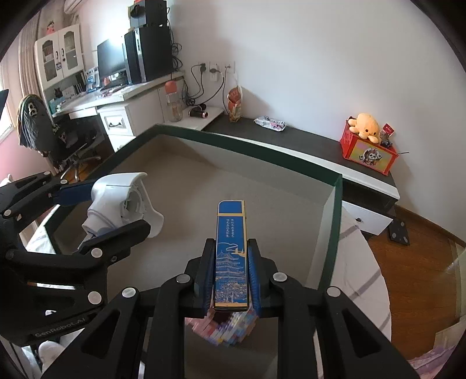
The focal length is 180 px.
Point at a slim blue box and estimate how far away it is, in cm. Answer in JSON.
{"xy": [231, 250], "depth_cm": 10.7}
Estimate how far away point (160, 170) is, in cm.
25.8
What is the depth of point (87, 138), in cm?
125.1
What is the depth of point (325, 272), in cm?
11.4
